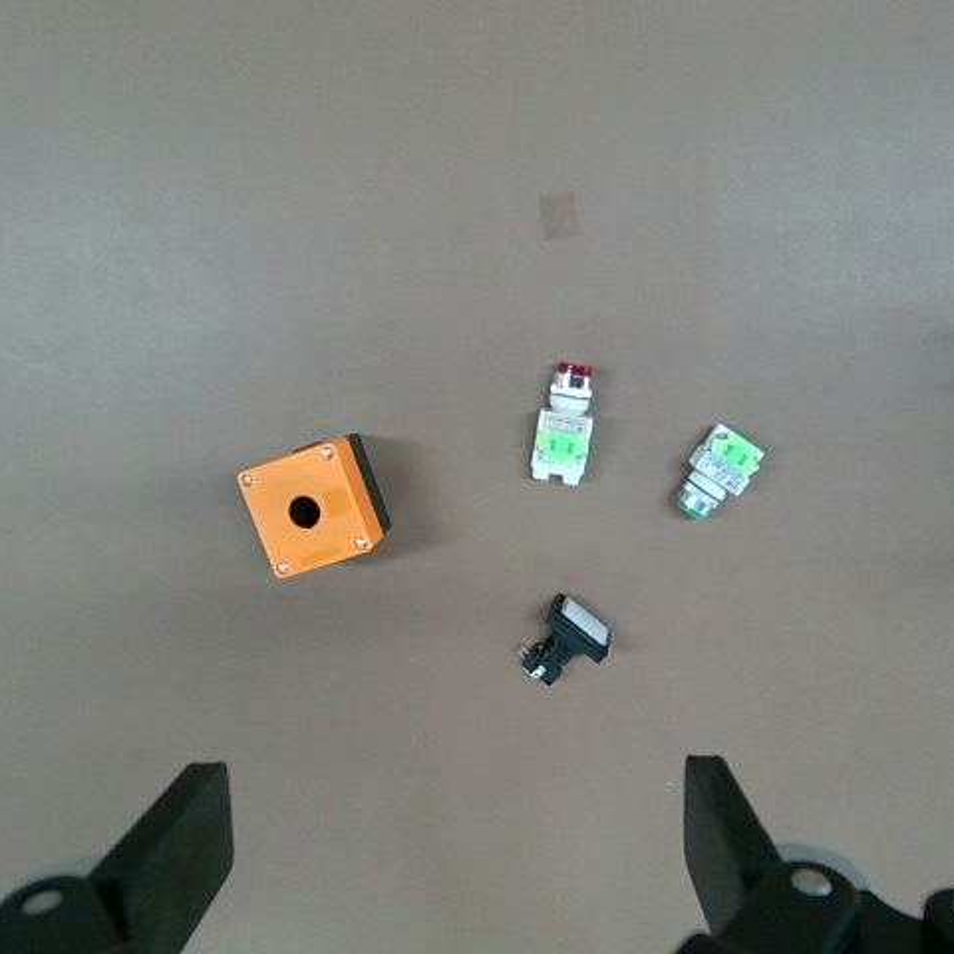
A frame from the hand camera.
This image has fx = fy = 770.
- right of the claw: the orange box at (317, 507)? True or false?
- False.
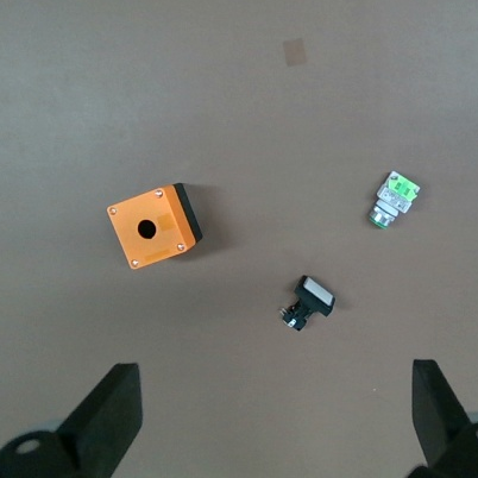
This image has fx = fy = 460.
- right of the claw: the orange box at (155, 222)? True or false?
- False.
